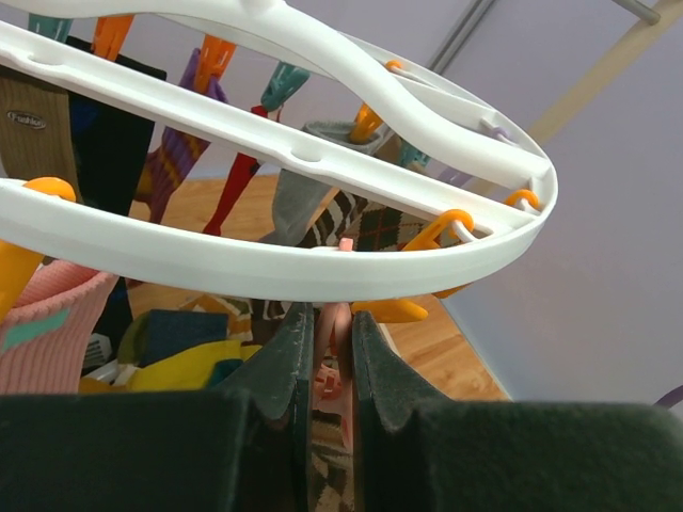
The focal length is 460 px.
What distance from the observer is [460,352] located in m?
0.872

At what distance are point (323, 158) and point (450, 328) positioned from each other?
78.2cm

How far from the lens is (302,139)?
0.170m

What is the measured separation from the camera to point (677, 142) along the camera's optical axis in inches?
25.78

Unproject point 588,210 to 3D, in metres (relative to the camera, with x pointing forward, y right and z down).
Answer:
(0.761, 0.408, -0.075)

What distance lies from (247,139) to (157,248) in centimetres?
7.5

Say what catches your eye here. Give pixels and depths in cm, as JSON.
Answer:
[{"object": "orange clip", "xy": [334, 340], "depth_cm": 13.0}]

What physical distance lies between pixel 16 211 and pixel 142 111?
79mm

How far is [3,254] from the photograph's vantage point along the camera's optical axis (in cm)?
11.5

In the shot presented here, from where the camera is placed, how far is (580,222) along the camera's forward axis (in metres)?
0.775

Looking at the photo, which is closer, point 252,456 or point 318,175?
point 252,456

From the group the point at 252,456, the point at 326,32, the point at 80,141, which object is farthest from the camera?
the point at 80,141

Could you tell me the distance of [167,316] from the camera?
457 mm

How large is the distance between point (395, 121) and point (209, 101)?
9.5 cm

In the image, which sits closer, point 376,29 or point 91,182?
point 91,182

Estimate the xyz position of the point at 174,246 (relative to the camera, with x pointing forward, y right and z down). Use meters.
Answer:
(0.104, -0.038, -0.002)

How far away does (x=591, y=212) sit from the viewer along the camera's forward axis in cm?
75.8

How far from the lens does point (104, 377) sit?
44.2cm
